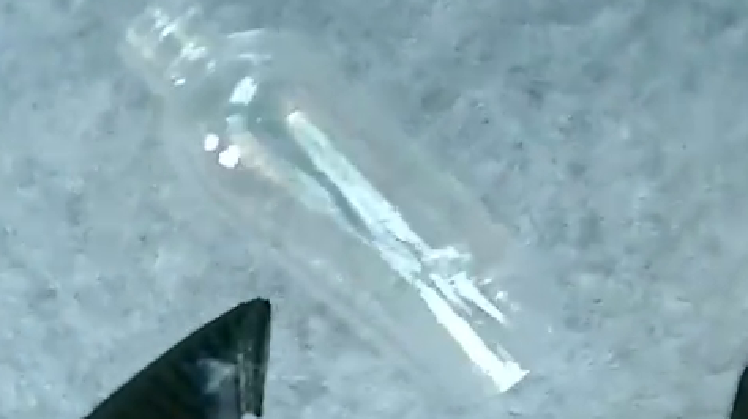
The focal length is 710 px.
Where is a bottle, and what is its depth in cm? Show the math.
Position in the image: (305, 166)
Endpoints: (141, 13), (529, 371)
Span in pixels = sqrt((529 - 141)**2 + (371 - 13)**2) = 528 px
True span ~ 14.5 cm
Depth = focal length * true span / span in pixels = 710 * 14.5 / 528 = 19.5 cm
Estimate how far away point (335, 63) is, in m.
0.168
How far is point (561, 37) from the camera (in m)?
0.164
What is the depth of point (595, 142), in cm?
17.6
